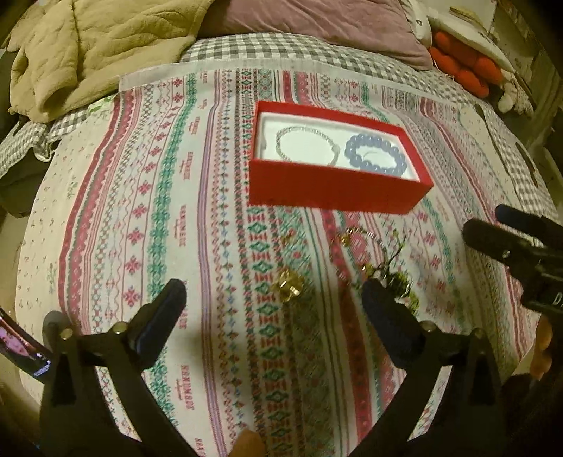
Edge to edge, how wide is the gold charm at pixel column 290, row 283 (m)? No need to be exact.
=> My estimate is 0.02 meters.
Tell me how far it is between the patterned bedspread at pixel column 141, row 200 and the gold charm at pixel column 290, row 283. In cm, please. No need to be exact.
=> Estimated: 17 centimeters.
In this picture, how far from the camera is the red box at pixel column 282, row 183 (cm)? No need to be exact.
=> I'd say 18 centimeters.
